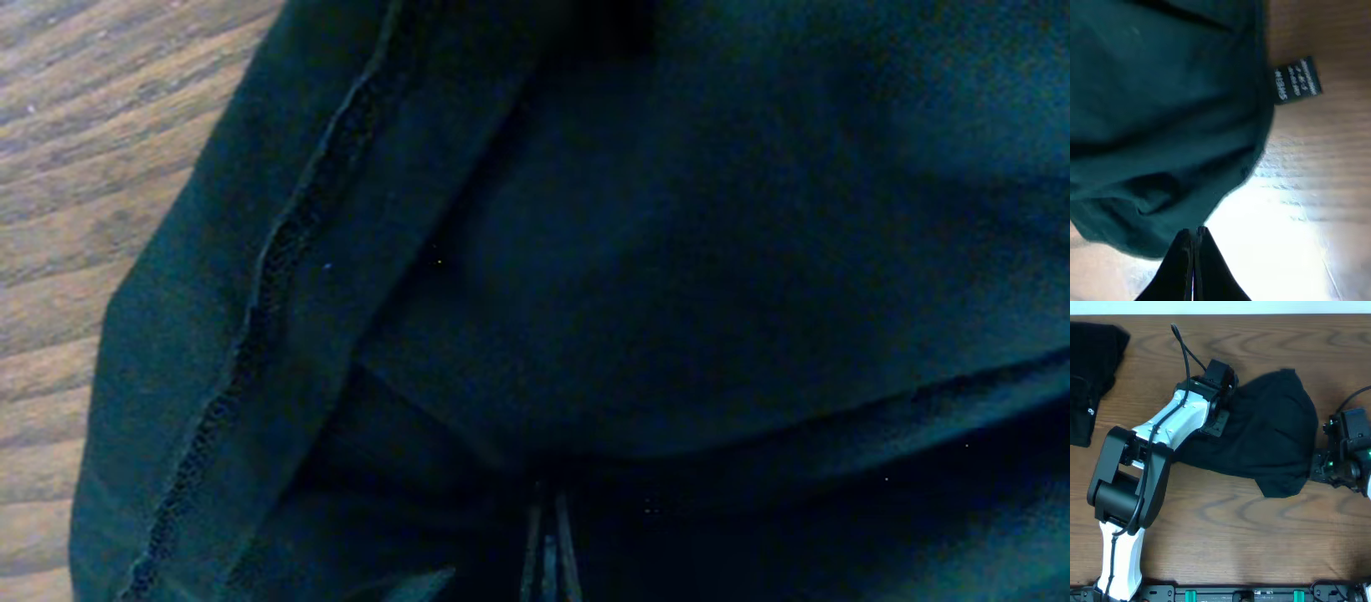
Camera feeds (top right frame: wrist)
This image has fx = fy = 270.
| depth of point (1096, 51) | 16.5 centimeters |
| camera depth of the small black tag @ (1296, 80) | 15.2 centimeters |
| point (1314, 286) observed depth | 17.6 centimeters |
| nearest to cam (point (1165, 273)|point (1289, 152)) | point (1165, 273) |
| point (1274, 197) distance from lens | 16.8 centimeters |
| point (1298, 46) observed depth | 14.8 centimeters |
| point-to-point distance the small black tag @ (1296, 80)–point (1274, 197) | 6.9 centimeters |
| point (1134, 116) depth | 17.3 centimeters |
